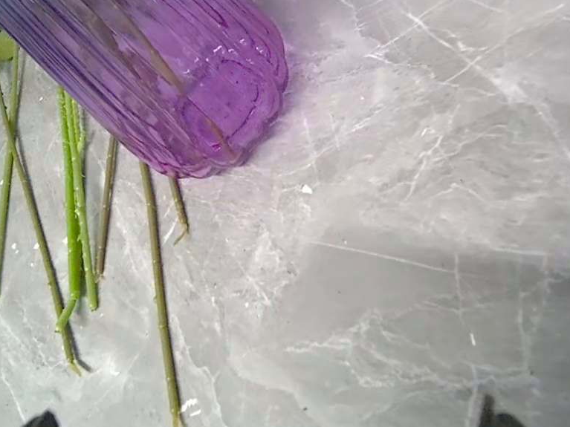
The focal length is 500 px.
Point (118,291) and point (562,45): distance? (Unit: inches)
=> roughly 10.1 in
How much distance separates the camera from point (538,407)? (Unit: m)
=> Around 0.182 m.
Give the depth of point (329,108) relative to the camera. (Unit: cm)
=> Approximately 26.5 cm.
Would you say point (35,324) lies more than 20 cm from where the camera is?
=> Yes.
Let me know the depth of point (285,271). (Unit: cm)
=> Estimated at 24.7 cm.
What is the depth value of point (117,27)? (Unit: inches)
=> Roughly 7.9 in from the viewpoint.
